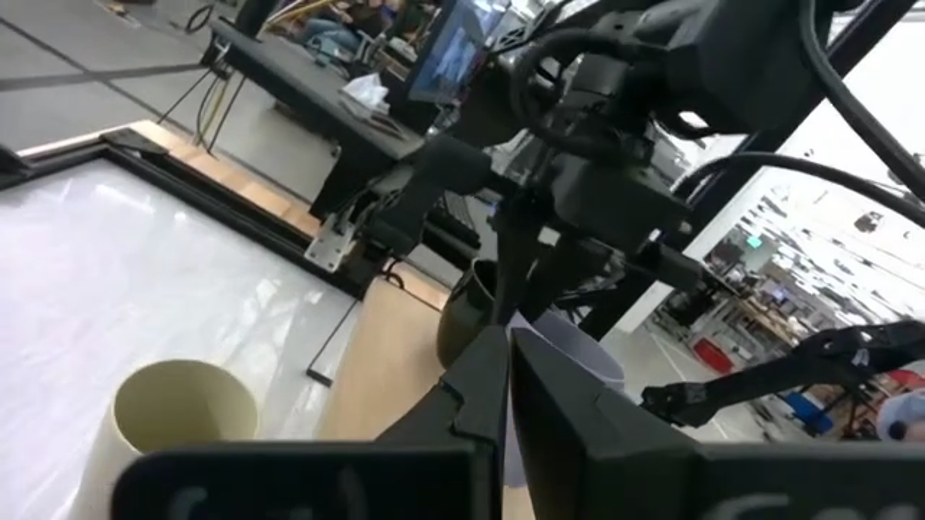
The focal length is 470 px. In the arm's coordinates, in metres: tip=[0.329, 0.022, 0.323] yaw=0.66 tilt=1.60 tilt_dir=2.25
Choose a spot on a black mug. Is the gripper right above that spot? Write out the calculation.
Black mug: pixel (467, 309)
Where the gripper would land: below the picture
Gap right in the picture ≈ 0.052 m
Gap up in the picture ≈ 0.272 m
Picture right, in the arm's axes = (cos(yaw), sin(yaw)) = (cos(0.66), sin(0.66)) = (0.790, 0.613)
Picture up, in the arm's axes = (-sin(yaw), cos(yaw)) = (-0.613, 0.790)
Move = gap right × picture right + gap up × picture up = 0.052 × (0.790, 0.613) + 0.272 × (-0.613, 0.790) = (-0.126, 0.247) m
Goal = tip + move = (0.329, 0.022) + (-0.126, 0.247) = (0.203, 0.269) m
Length of the move = √((-0.126)² + 0.247²) = 0.277 m
Lined up (within 0.02 m)? 0.277 ≥ 0.02, so no
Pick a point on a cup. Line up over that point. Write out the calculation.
Cup: pixel (184, 403)
Where the gripper would land: below the picture
Gap right in the picture ≈ -0.091 m
Gap up in the picture ≈ 0.157 m
Picture right, in the arm's axes = (cos(yaw), sin(yaw)) = (cos(0.66), sin(0.66)) = (0.790, 0.613)
Picture up, in the arm's axes = (-sin(yaw), cos(yaw)) = (-0.613, 0.790)
Move = gap right × picture right + gap up × picture up = -0.091 × (0.790, 0.613) + 0.157 × (-0.613, 0.790) = (-0.168, 0.068) m
Goal = tip + move = (0.329, 0.022) + (-0.168, 0.068) = (0.161, 0.090) m
Length of the move = √((-0.168)² + 0.068²) = 0.181 m
Already lined up (within 0.02 m)? 0.181 ≥ 0.02, so no
